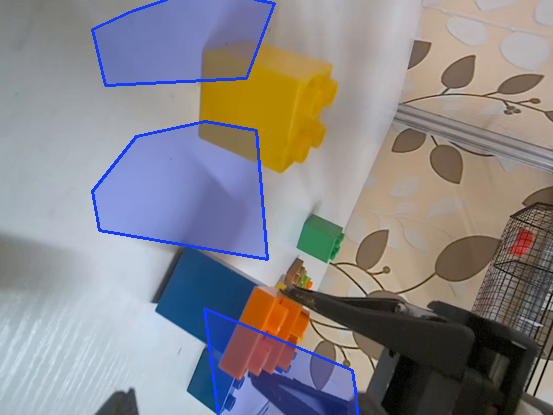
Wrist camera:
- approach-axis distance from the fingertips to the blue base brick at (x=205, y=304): 58 mm
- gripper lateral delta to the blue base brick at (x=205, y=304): left: 17 mm
